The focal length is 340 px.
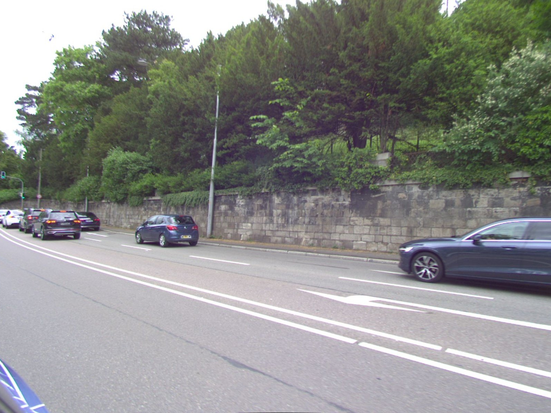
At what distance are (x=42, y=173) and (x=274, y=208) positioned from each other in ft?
166

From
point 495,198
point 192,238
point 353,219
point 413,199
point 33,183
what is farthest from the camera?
point 33,183

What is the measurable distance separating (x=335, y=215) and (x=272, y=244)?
3504mm

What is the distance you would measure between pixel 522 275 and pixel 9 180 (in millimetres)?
78856

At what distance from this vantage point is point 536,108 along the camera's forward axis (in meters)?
8.80

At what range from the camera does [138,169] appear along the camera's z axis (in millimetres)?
27004

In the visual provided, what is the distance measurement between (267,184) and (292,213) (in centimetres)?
207

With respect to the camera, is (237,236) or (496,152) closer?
(496,152)

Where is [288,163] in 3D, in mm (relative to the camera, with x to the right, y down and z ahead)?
(523, -1681, 13876)

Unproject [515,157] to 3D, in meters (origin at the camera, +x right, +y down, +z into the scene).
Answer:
(6.89, -1.37, 9.71)

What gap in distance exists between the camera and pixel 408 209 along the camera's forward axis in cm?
1143

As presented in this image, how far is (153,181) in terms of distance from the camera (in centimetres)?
2404

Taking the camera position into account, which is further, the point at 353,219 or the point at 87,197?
the point at 87,197

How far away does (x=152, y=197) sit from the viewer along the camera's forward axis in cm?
2485

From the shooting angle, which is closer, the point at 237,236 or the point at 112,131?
the point at 237,236

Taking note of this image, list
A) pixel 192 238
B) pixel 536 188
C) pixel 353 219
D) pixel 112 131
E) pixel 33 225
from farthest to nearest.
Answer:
pixel 112 131, pixel 33 225, pixel 192 238, pixel 353 219, pixel 536 188

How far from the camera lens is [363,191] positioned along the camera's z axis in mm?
12632

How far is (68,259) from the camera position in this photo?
37.0ft

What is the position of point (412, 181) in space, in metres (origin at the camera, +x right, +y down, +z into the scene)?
(4.55, -0.81, 11.30)

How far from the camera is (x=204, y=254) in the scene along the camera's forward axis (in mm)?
12597

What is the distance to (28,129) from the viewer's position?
240 feet

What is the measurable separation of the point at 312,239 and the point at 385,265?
457 cm

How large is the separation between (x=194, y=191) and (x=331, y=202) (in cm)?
997
